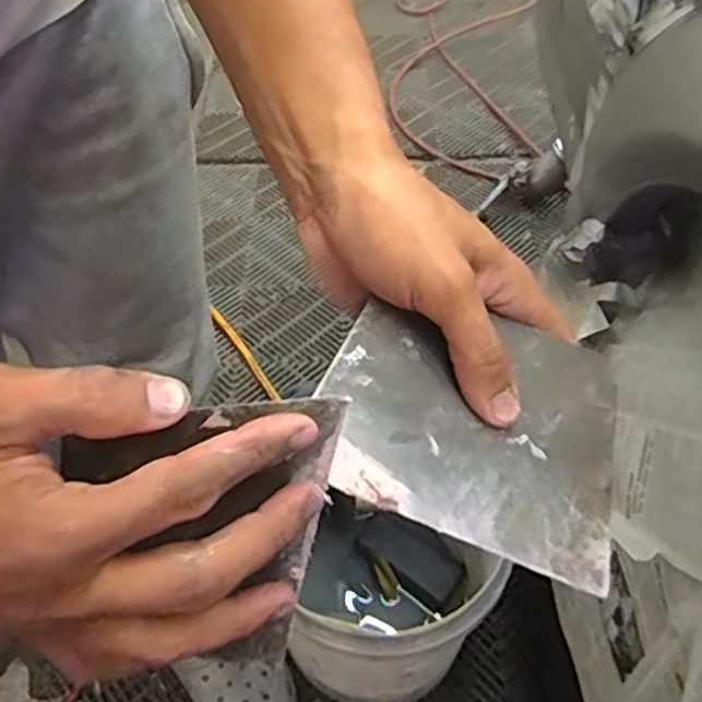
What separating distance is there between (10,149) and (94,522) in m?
0.361

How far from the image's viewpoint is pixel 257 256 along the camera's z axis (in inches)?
58.95

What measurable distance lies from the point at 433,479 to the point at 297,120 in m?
0.167

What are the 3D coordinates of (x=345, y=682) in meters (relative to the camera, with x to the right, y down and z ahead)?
(-0.009, 0.388, 0.870)

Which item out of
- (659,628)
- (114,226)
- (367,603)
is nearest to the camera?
(114,226)

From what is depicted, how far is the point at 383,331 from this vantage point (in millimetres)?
312

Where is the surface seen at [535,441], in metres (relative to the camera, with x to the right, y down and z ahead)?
(0.079, 0.038, 0.319)

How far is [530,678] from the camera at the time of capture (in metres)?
0.983

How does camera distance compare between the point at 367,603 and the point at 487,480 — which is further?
the point at 367,603

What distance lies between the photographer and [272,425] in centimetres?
25.3

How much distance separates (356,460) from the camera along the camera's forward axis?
291 millimetres

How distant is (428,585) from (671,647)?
1.382 ft

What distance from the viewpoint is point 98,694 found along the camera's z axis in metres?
0.962

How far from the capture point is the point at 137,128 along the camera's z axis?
512mm

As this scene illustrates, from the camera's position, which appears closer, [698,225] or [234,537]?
[234,537]

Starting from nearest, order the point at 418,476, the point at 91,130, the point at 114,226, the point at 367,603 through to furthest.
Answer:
1. the point at 418,476
2. the point at 91,130
3. the point at 114,226
4. the point at 367,603

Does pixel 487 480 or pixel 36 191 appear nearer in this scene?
pixel 487 480

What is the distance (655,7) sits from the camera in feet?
1.951

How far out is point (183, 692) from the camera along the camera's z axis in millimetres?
968

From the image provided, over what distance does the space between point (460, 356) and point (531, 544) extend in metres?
0.081

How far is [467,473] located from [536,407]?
45 millimetres

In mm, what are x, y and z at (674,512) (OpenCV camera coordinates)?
(237, 118, 559)

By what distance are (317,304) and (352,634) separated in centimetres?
82.4
